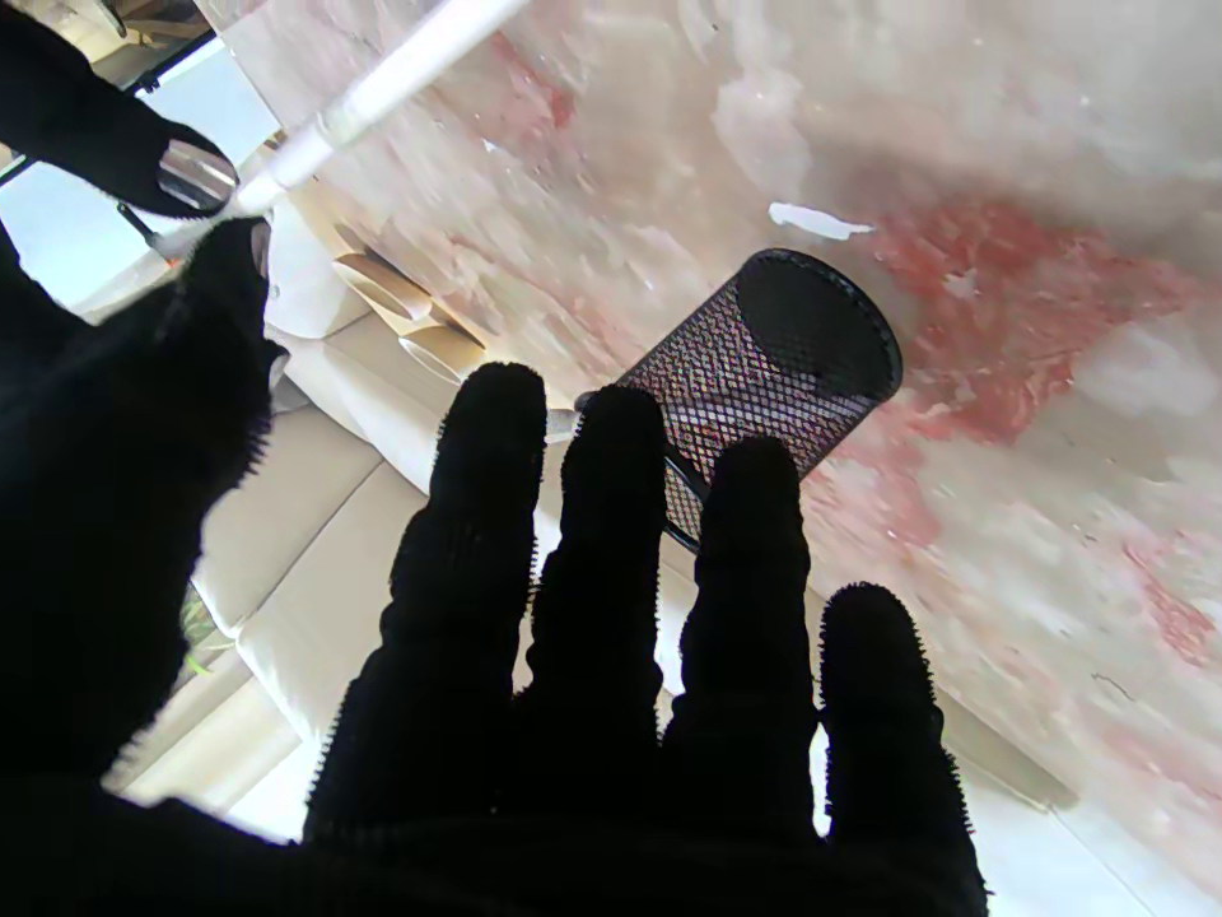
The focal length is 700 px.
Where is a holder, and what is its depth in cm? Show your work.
Pixel: (764, 368)
Edges: (682, 321), (815, 465)
Span in the image = sqrt((815 - 682)**2 + (465 - 321)**2) = 196 px
Real span ~ 7.8 cm
Distance = focal length * real span / span in the image = 700 * 7.8 / 196 = 27.9 cm
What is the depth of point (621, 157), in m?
0.309
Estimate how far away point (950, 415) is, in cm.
26.4
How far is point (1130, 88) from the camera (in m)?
0.143
